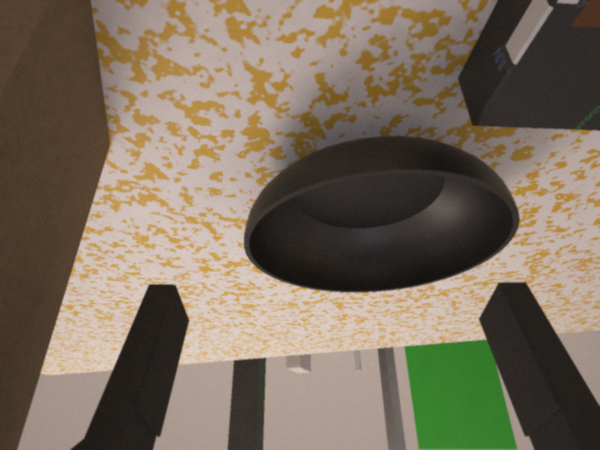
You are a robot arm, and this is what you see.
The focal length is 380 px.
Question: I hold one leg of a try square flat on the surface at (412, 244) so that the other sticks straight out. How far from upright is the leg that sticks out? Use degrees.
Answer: 47 degrees

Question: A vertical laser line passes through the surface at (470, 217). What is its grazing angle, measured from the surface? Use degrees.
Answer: 41 degrees

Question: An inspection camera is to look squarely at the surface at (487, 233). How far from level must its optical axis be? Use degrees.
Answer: 15 degrees

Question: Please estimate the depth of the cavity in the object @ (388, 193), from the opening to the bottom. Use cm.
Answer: 3.2 centimetres

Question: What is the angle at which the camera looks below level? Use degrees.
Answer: 29 degrees

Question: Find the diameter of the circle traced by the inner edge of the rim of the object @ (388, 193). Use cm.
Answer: 12.0 centimetres

